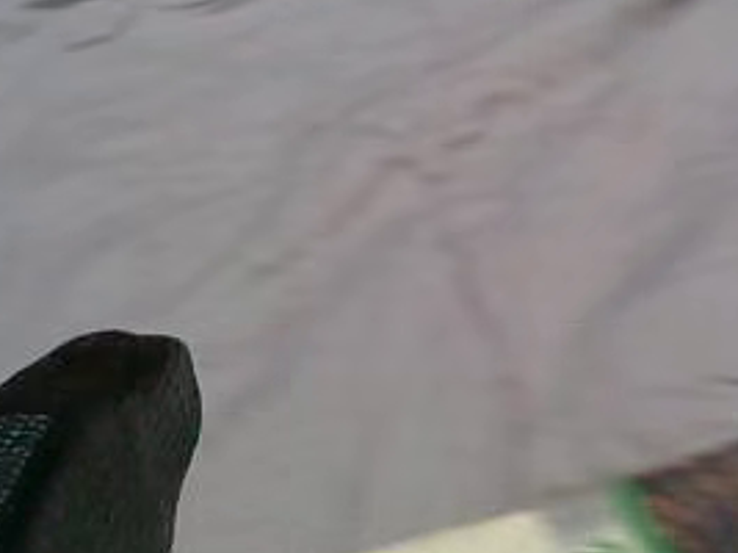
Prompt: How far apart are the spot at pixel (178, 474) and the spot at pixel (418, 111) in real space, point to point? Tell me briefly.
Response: About 65.5 centimeters, straight-line.

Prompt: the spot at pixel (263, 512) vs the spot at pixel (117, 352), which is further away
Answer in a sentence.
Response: The spot at pixel (263, 512) is deeper.

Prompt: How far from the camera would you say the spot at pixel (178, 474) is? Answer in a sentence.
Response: It's about 10.6 centimeters away.

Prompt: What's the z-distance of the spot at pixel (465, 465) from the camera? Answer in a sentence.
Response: Its depth is about 48.1 centimeters.

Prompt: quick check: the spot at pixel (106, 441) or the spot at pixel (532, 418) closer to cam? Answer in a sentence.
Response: The spot at pixel (106, 441) is nearer.

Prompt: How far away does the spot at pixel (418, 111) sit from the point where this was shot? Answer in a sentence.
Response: That's 74.6 centimeters.

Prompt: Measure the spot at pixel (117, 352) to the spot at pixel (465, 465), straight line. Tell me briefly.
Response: ~39.7 centimeters

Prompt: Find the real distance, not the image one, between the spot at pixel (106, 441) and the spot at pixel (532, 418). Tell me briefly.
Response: ~43.1 centimeters

